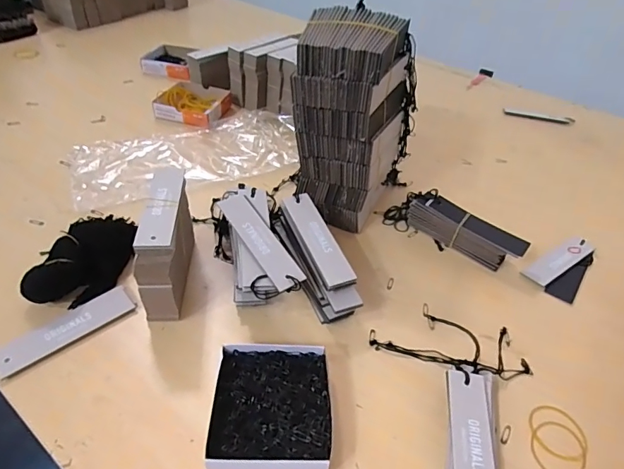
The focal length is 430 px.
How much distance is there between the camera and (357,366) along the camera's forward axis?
1.364ft

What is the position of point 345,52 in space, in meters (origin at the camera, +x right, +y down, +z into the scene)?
(0.034, -0.184, 0.433)

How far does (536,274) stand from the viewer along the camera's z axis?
525 millimetres

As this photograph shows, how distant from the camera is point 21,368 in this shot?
0.392 metres

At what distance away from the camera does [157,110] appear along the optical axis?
736mm

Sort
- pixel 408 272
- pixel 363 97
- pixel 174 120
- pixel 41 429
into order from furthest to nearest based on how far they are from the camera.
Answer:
pixel 174 120
pixel 408 272
pixel 363 97
pixel 41 429

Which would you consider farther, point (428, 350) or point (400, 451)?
point (428, 350)

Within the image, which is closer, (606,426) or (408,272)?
(606,426)

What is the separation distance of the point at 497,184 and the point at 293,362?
1.513ft

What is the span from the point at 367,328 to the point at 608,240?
380 mm

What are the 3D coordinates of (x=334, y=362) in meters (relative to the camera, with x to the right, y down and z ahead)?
(0.022, 0.124, 0.416)

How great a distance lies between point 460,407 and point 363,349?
0.343 feet

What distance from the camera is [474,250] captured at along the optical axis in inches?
21.32

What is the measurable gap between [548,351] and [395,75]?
0.345 meters

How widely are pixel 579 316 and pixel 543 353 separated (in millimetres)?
83

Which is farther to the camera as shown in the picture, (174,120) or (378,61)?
(174,120)

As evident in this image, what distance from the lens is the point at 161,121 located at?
2.507 feet

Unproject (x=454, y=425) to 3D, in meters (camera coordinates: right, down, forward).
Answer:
(0.119, 0.159, 0.357)

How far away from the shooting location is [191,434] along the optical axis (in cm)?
36.4

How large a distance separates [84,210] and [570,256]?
0.629m

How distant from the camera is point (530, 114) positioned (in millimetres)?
893

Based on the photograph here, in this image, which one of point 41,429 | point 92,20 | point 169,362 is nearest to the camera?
point 41,429

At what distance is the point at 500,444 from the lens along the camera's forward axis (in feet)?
1.214
